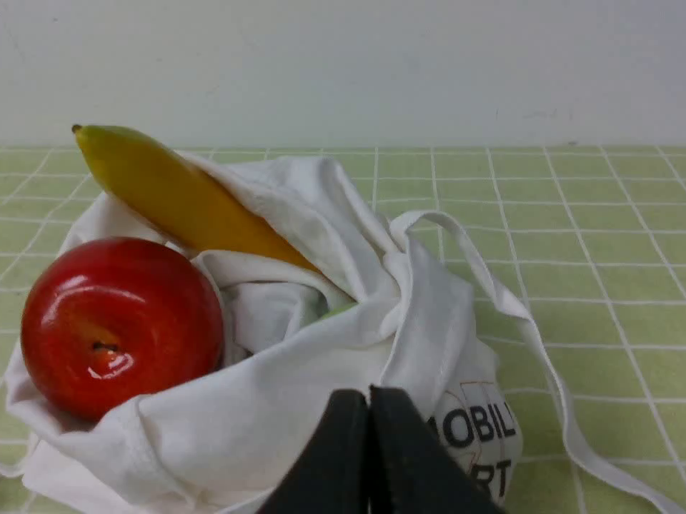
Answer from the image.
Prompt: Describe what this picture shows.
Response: A white cloth bag with fruit in it sits on a green surface marked with a white grid, in front of a pale wall, with dark gripper fingers at the bottom edge.

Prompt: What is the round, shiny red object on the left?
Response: It looks like a red apple.

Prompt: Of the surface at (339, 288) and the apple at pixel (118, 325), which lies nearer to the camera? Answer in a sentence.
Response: The apple at pixel (118, 325) is closer to the camera.

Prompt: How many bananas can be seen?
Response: One banana

